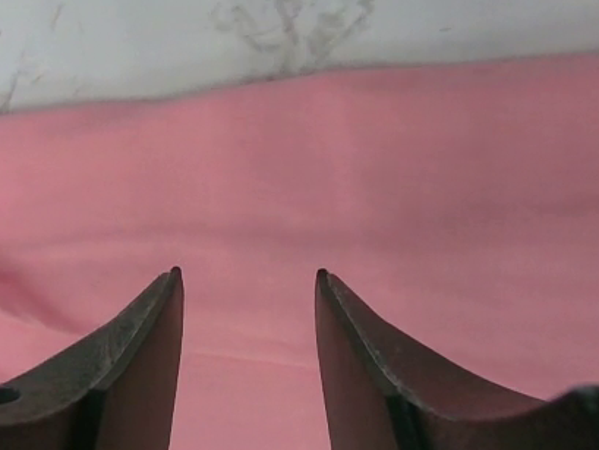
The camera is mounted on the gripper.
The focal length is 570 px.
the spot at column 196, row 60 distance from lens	0.231 m
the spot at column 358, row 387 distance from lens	0.092 m
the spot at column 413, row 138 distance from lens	0.206 m
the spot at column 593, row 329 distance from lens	0.196 m
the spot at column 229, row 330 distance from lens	0.247 m
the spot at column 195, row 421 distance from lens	0.259 m
